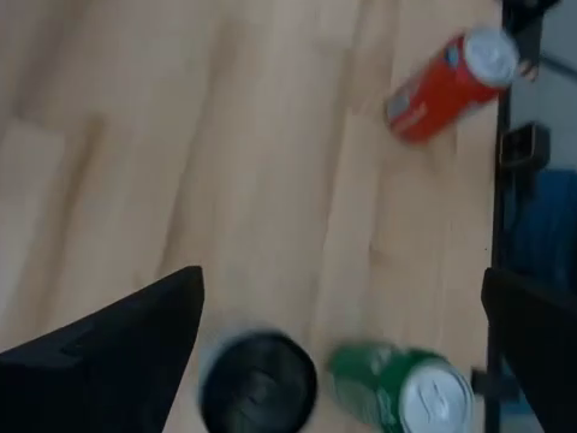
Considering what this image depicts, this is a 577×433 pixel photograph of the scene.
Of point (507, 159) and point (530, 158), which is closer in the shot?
point (530, 158)

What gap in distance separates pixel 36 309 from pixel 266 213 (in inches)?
7.47

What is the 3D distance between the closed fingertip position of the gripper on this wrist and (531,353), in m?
0.046

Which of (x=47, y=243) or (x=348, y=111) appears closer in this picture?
(x=47, y=243)

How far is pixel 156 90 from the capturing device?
1.161 feet

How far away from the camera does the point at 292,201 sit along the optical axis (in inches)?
14.51

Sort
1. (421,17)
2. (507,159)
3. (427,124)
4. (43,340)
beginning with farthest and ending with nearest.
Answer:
(421,17)
(507,159)
(427,124)
(43,340)

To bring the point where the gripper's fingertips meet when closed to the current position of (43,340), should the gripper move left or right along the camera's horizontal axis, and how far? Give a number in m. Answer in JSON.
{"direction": "left", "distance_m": 0.058}

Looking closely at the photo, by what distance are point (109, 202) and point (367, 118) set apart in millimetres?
261

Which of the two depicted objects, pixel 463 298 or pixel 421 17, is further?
pixel 421 17

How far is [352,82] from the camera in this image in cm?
41.5

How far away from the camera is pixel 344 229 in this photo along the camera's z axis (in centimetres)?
37.7

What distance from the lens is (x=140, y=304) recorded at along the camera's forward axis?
0.079 metres

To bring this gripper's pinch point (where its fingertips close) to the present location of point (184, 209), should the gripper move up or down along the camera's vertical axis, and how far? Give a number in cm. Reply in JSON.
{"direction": "up", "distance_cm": 2.6}

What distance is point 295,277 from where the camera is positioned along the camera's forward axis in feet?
1.161

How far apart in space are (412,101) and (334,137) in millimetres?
83

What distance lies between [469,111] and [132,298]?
1.104 feet

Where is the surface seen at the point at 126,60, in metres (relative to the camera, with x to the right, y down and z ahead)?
(-0.141, -0.137, 0.352)

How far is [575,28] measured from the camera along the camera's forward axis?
1960 mm

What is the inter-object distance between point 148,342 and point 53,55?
0.345 metres

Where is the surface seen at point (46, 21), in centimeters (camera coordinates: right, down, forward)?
(-20.2, -16.3, 34.0)

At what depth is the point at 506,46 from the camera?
31.6cm

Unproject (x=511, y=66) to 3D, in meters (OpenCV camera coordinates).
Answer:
(0.187, -0.126, 0.312)

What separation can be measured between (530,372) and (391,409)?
171 mm

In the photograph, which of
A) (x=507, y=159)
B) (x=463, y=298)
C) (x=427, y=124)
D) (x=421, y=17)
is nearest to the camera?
(x=427, y=124)

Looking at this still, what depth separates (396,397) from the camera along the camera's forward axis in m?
0.233

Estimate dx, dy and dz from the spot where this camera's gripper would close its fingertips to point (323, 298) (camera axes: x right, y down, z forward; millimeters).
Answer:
(15, 56, 249)
